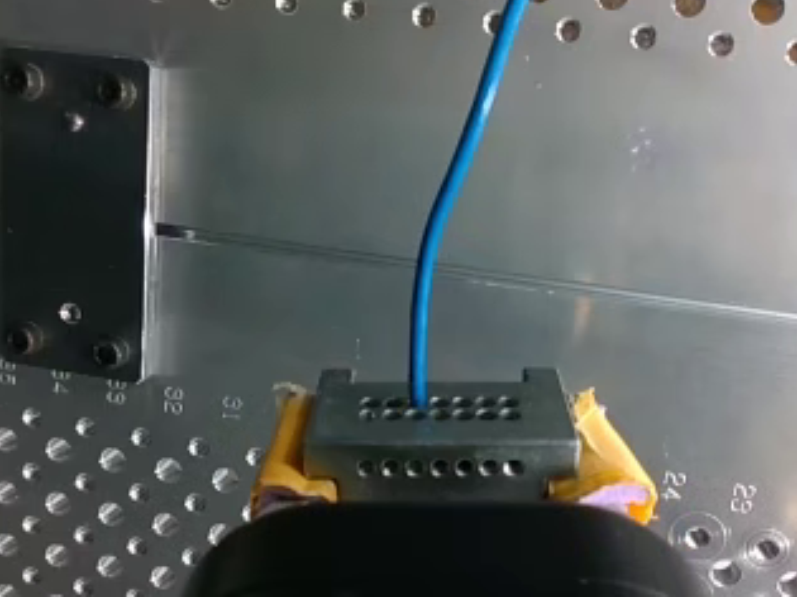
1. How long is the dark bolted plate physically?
It measures roughly 98 mm.
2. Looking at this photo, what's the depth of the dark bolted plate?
Around 237 mm.
